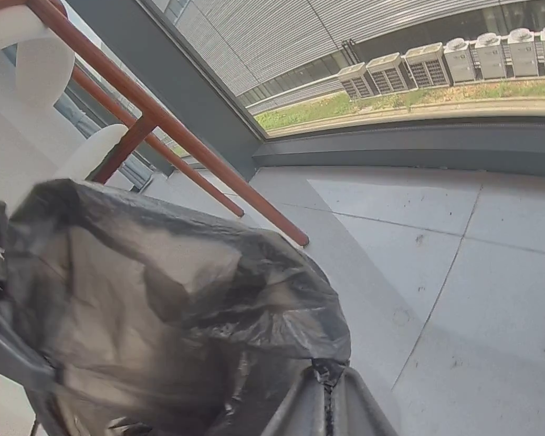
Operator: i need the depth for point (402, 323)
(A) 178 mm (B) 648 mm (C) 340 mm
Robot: (C) 340 mm
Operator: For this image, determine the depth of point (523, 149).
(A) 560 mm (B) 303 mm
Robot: (B) 303 mm
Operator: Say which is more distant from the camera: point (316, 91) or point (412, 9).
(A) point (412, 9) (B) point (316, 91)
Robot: (B) point (316, 91)
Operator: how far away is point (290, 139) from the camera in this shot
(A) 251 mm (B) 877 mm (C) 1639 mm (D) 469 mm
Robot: (B) 877 mm
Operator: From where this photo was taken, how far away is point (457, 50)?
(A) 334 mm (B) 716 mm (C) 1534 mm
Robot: (A) 334 mm
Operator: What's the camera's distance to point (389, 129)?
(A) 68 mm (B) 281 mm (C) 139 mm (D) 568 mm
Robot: (D) 568 mm
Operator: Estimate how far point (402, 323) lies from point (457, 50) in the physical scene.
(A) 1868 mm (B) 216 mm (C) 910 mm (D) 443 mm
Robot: (D) 443 mm
